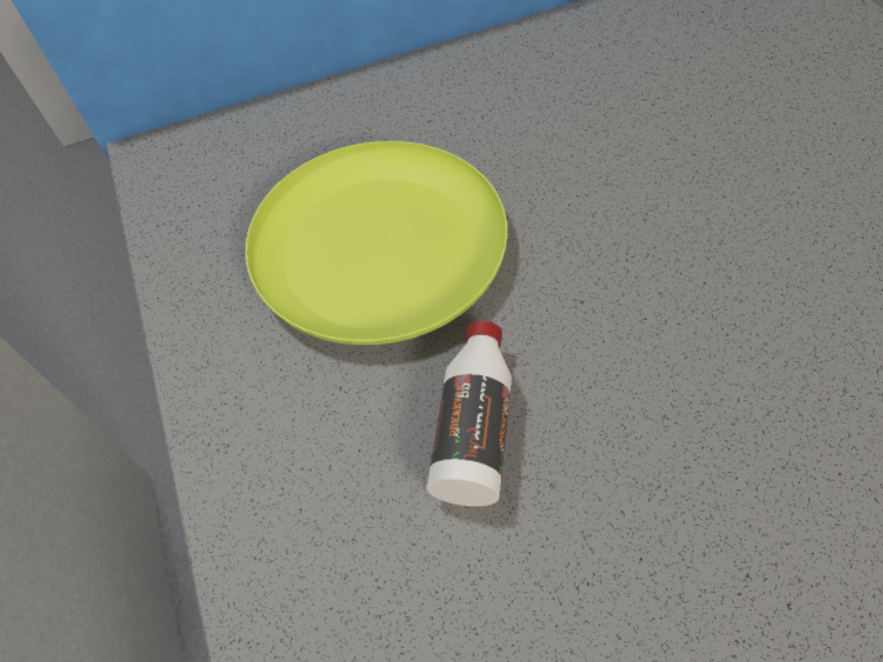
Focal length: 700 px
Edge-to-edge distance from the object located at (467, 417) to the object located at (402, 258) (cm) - 2 centimetres
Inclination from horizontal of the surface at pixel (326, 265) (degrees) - 0°
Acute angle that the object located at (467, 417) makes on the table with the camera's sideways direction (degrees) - 82°
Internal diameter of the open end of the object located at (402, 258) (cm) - 25 centimetres
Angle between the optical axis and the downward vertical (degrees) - 34°
